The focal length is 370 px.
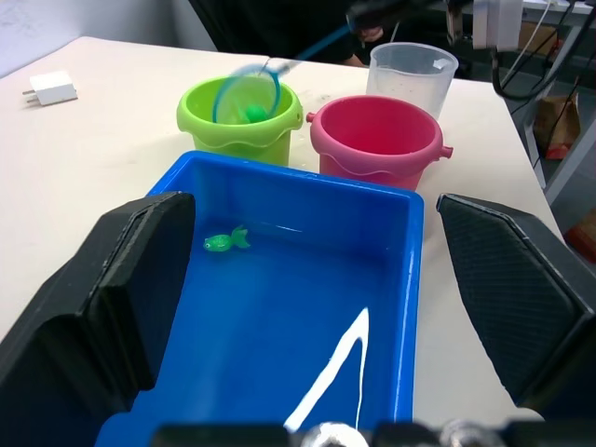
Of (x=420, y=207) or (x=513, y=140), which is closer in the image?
(x=420, y=207)

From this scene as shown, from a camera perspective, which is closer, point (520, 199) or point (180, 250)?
point (180, 250)

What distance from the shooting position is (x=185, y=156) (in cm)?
28.5

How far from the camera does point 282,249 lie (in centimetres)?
29.5

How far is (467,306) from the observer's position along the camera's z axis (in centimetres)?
8.5

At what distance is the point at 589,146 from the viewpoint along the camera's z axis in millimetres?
1156

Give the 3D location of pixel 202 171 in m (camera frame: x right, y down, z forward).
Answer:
(-0.073, -0.042, 0.286)

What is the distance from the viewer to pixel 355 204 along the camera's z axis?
0.878 ft

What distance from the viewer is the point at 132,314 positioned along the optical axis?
0.06 m

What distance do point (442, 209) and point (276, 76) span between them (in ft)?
0.99

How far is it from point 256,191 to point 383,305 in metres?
0.13

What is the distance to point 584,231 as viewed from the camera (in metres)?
1.22

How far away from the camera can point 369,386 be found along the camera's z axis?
0.703ft

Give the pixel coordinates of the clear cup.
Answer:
(410, 76)

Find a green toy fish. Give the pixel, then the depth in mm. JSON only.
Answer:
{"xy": [252, 114], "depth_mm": 358}

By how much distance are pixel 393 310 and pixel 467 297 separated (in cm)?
12.5

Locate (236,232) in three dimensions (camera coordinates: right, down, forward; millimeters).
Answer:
(-50, 6, 308)

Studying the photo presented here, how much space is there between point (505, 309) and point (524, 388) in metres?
0.01

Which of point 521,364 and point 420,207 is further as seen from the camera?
point 420,207
